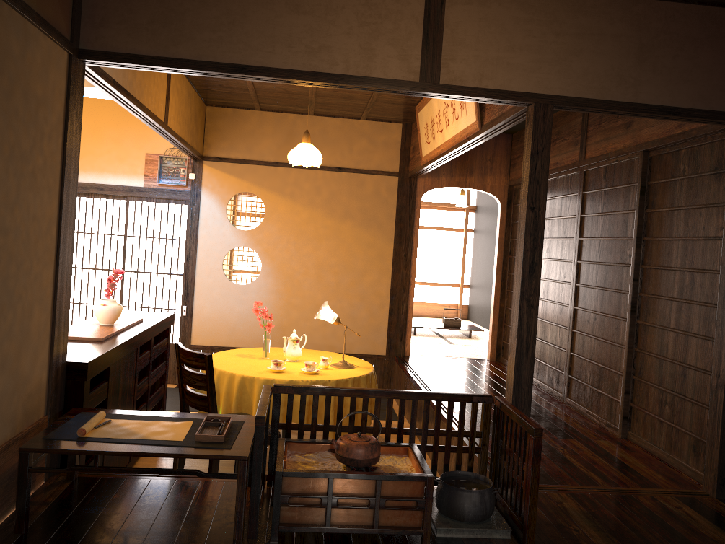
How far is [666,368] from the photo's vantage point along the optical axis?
4.07 m

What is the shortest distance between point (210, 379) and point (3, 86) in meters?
1.96

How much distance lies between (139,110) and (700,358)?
383cm

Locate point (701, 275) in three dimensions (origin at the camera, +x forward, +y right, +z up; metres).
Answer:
(3.77, 2.00, -0.02)

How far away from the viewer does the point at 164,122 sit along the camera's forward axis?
4.95m

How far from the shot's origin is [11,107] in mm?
2418

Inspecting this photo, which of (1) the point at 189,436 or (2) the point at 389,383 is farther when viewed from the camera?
(2) the point at 389,383

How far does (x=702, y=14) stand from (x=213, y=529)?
3.46 m

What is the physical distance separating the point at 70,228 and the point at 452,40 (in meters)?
2.10

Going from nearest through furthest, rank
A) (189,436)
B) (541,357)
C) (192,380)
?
(189,436) → (192,380) → (541,357)

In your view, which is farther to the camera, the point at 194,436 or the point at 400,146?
the point at 400,146

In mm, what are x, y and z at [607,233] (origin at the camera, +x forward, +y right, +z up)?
(4880, 1870, 296)

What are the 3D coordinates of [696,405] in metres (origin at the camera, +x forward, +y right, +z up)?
(3.76, 1.95, -0.78)

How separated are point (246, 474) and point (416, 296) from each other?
1326 cm

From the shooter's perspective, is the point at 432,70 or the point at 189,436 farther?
the point at 432,70

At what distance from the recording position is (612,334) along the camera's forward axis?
4.71 meters

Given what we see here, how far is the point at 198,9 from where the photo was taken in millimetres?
3069

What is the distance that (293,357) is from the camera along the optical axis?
5.04m

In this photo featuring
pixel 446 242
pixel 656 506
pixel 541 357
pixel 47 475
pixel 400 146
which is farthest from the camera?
pixel 446 242

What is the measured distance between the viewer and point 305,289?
7067 mm

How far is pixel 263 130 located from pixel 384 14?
3.97m

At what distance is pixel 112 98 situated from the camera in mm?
3897

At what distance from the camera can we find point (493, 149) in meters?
7.19
